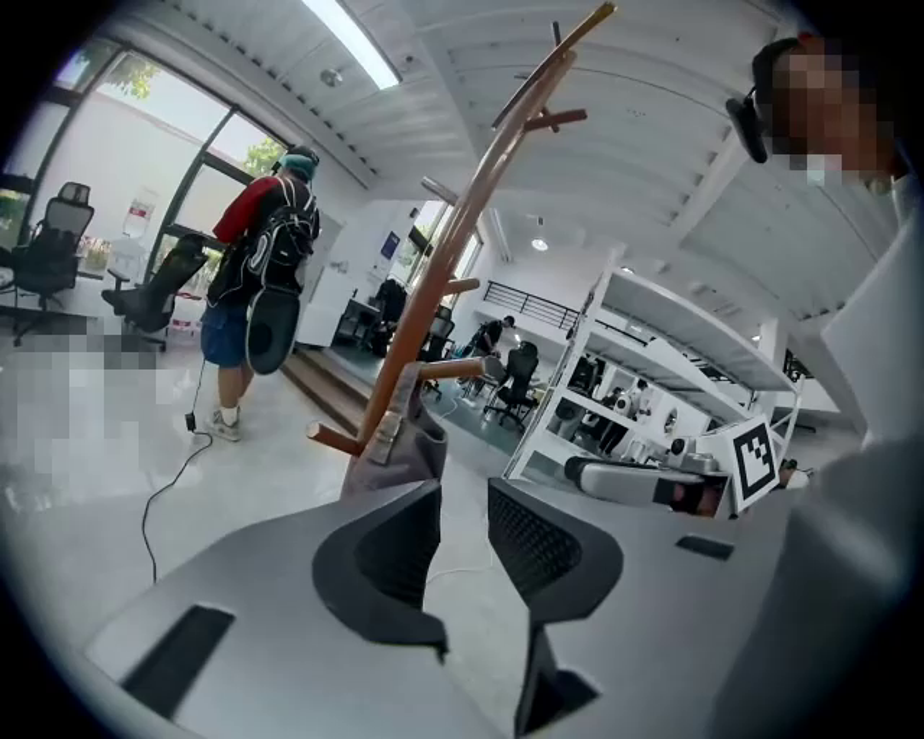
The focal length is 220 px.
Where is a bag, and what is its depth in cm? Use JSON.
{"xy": [406, 451], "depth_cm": 20.7}
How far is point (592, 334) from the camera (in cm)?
121.3
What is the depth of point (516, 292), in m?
7.059
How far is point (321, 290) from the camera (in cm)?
237.7
